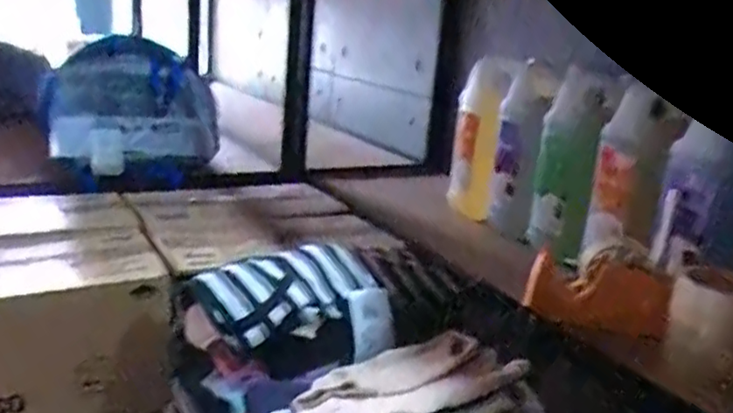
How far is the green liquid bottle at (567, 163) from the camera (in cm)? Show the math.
Endpoints: (590, 71), (540, 248)
Real size ~ 31.4 cm
Size in the image = sqrt((590 - 540)**2 + (248 - 71)**2) = 184 px
Focal length ~ 660 px
Distance from the camera = focal length * real size / size in the image = 660 * 31.4 / 184 = 112.6 cm
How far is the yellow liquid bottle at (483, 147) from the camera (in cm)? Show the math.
Endpoints: (496, 56), (461, 213)
Real size ~ 32.7 cm
Size in the image = sqrt((496 - 461)**2 + (213 - 56)**2) = 161 px
Distance from the camera = focal length * real size / size in the image = 660 * 32.7 / 161 = 134.0 cm
